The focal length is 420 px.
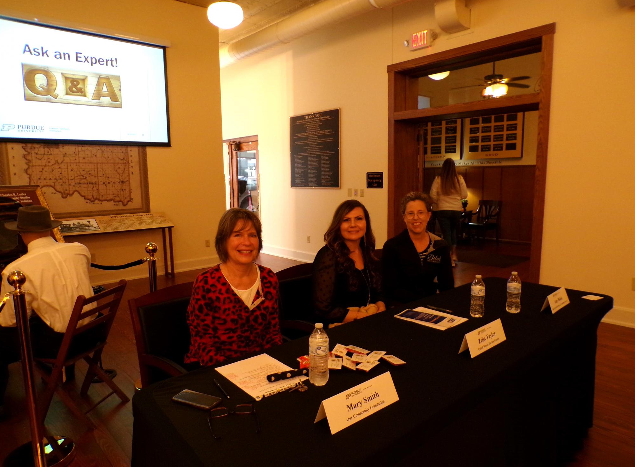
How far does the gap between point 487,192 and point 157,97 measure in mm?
6445

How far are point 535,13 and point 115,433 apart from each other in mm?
4868

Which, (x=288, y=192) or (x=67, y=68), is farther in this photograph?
(x=288, y=192)

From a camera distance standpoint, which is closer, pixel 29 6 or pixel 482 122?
pixel 29 6

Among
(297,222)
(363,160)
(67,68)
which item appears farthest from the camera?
(297,222)

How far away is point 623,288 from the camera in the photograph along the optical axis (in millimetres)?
3783

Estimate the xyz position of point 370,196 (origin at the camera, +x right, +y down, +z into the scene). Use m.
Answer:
(0.75, -0.53, 6.00)

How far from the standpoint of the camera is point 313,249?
701 cm

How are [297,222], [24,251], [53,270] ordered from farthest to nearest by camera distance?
[297,222], [24,251], [53,270]

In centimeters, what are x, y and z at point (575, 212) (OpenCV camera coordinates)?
(246, -20, 402)

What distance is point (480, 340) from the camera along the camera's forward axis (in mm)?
1562

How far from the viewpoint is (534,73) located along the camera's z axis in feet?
16.8

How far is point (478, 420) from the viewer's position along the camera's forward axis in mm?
1371

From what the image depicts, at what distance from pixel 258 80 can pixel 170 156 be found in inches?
106

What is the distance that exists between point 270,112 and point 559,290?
619 centimetres

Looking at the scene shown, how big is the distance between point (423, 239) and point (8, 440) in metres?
2.58

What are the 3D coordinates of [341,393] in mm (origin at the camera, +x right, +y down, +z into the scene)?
(64, 421, 1110)

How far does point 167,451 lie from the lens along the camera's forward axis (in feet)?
3.47

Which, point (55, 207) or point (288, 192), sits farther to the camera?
point (288, 192)

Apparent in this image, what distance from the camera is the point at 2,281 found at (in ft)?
8.13

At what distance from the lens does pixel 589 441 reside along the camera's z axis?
216 centimetres

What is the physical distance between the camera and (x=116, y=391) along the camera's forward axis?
2.53 meters

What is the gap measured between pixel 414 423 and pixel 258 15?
6719 mm
